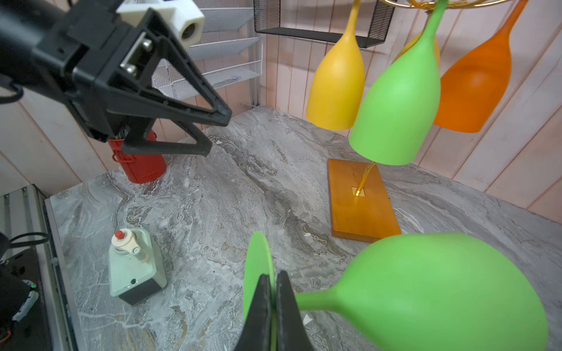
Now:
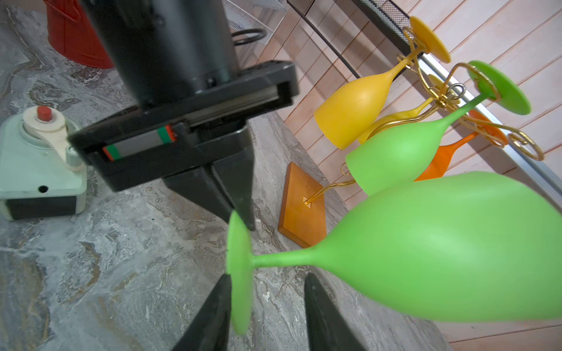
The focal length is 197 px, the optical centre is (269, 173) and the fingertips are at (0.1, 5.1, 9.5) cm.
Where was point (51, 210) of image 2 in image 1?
[147, 291]
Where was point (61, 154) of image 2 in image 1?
[134, 255]
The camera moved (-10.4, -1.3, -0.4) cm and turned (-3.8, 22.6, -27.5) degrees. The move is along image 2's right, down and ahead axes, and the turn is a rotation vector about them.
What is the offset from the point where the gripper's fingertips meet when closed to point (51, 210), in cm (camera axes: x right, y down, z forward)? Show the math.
In image 1: (147, 291)
Lens distortion: small
Corrected for the turn = (147, 291) rotated by (3.8, -22.6, 27.5) degrees = (-66, 205)
Disparity in x = -66 − 51 = -117 px
Pixels from centre = -66 − 269 = -335 px
Depth = (focal length × move right − pixels from centre × move ahead) / disparity = (197 × (-10.4) − (-335) × (-0.4)) / (-117) = (-2048.8 − 134) / (-117) = -2182.8 / (-117) = 18.7 cm
Right of the camera ≈ -20.8 cm
Down from the camera ≈ 3.4 cm
Offset = (right, down, depth) − fingertips = (-20.8, 3.4, 18.7) − (0.1, 5.1, 9.5) = (-20.9, -1.7, 9.2) cm
Is that point where the fingertips would close? no
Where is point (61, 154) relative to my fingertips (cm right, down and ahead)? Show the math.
In image 1: (134, 255)
Lens distortion: small
Corrected for the turn = (134, 255) rotated by (3.8, -22.6, 27.5) degrees = (-67, 147)
Disparity in x = -67 − 61 = -128 px
Pixels from centre = -67 − 269 = -336 px
Depth = (focal length × move right − pixels from centre × move ahead) / disparity = (197 × (-10.4) − (-336) × (-0.4)) / (-128) = (-2048.8 − 134.4) / (-128) = -2183.2 / (-128) = 17.1 cm
Right of the camera ≈ -18.2 cm
Down from the camera ≈ -1.5 cm
Offset = (right, down, depth) − fingertips = (-18.2, -1.5, 17.1) − (0.1, 5.1, 9.5) = (-18.3, -6.6, 7.6) cm
Is that point where the fingertips would close? no
